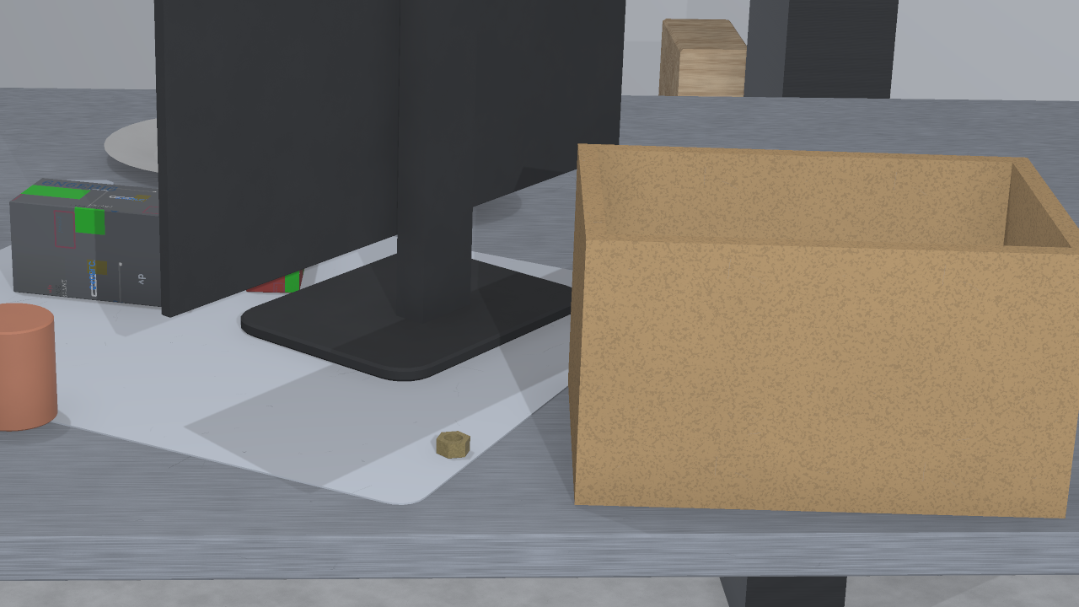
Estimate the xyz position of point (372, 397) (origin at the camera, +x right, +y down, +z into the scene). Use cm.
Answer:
(-11.2, 6.3, 155.2)

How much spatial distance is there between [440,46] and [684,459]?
0.374 metres

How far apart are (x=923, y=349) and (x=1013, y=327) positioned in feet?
0.179

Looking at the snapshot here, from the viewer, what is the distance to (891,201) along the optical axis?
1.536 metres

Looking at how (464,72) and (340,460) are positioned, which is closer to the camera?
(340,460)

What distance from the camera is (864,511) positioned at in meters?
1.407

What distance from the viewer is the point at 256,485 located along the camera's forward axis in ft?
4.650

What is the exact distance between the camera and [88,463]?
4.721 ft

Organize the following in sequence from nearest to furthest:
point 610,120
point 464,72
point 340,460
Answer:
point 340,460 → point 464,72 → point 610,120

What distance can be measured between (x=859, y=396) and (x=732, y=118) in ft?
2.941

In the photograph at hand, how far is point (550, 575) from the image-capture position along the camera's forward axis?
4.510 ft

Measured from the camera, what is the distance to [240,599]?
3105 millimetres

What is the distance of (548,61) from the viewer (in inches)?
69.06

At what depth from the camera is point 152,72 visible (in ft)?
16.361

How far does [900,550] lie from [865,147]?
838mm

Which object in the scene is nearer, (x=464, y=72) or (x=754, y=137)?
(x=464, y=72)

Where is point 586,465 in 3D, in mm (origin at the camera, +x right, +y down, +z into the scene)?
(28, 98, 1395)
